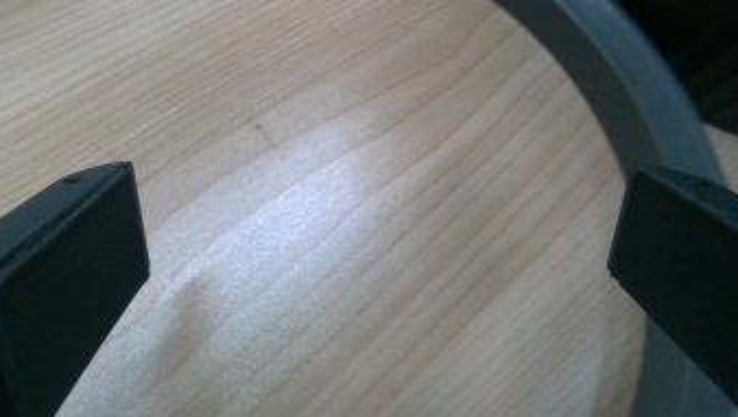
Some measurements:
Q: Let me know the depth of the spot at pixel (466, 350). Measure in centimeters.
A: ~13.0 cm
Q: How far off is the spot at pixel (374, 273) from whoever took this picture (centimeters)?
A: ~13.3 cm
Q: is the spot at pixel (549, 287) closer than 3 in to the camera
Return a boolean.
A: false
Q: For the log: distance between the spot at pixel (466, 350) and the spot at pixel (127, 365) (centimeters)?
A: ~8.7 cm
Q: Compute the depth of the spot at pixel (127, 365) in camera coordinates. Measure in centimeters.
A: ~11.5 cm
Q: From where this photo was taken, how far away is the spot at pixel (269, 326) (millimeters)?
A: ~124 mm
